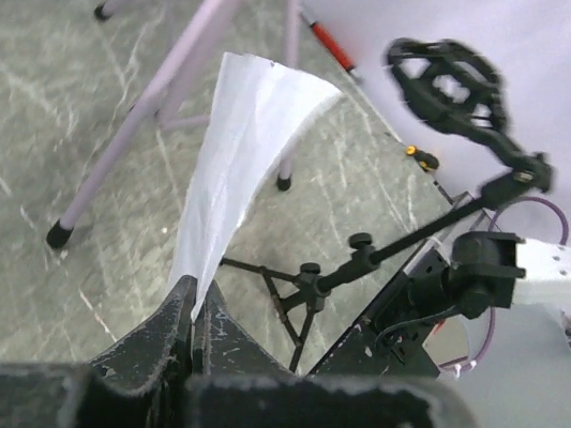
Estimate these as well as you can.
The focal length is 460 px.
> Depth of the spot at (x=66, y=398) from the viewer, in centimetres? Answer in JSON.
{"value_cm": 3.1}
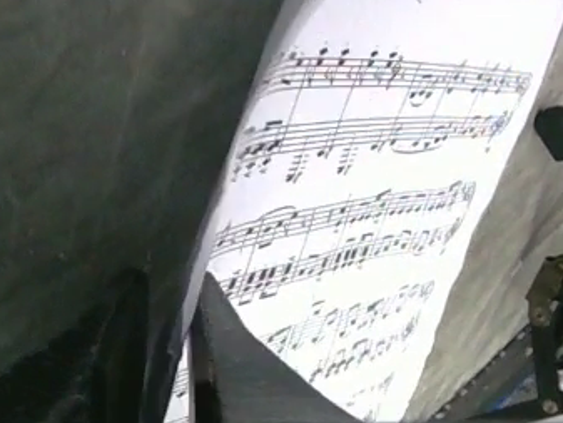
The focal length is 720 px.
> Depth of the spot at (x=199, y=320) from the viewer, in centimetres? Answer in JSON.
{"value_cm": 11.2}
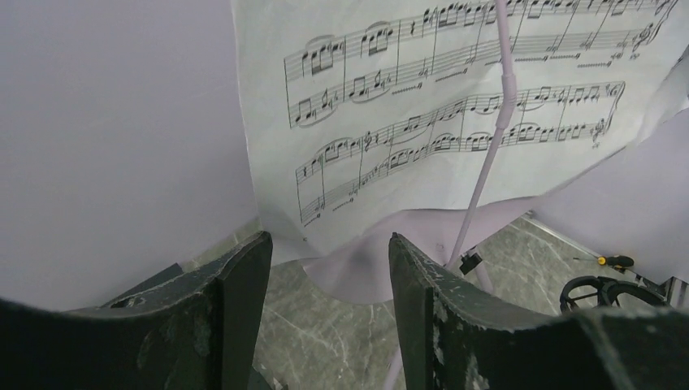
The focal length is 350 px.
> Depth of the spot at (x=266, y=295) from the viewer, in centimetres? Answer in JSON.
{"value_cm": 62.0}
